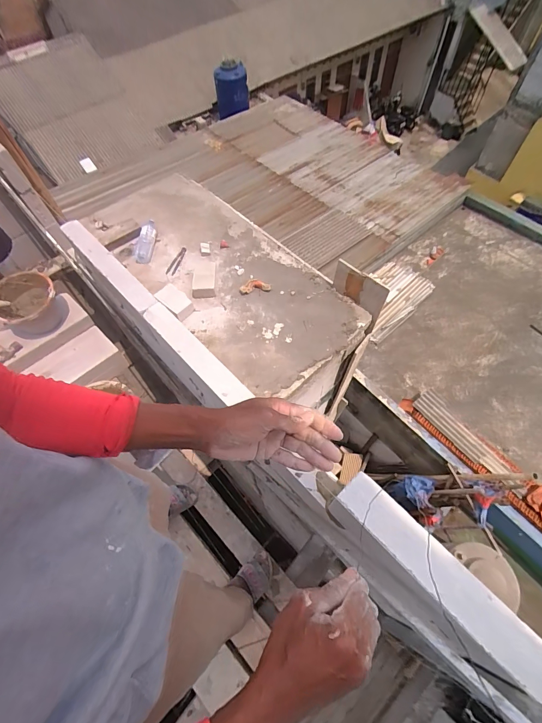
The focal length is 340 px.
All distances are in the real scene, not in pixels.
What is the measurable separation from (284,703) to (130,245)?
7.505 ft

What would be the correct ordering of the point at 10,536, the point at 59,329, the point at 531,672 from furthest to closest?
the point at 59,329
the point at 531,672
the point at 10,536

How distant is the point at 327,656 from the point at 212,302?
1.763m

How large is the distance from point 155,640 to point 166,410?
27.6 cm

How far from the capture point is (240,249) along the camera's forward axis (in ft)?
6.954

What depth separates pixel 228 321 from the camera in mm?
1860

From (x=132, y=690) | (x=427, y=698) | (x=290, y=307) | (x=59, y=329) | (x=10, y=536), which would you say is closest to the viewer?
(x=10, y=536)

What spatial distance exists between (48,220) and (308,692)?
87.85 inches

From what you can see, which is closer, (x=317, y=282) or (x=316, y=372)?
(x=316, y=372)

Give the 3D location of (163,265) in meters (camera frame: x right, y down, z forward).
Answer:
(-0.652, -0.582, 2.066)

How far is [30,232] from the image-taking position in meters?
2.050

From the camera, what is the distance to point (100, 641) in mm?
321

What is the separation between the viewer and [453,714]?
100.6cm

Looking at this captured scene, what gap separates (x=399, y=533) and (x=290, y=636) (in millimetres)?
347

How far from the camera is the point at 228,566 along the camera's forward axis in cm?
127.3

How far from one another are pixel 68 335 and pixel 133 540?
1.351 m

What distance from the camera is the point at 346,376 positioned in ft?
7.393

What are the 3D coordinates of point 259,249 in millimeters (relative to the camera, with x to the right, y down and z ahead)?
(-73, -697, 2113)

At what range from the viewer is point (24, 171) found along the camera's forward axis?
1741mm

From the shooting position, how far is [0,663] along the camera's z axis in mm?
218

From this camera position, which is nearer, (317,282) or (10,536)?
(10,536)

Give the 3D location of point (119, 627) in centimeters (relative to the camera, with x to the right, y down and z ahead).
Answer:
(-15.0, 26.3, 33.5)
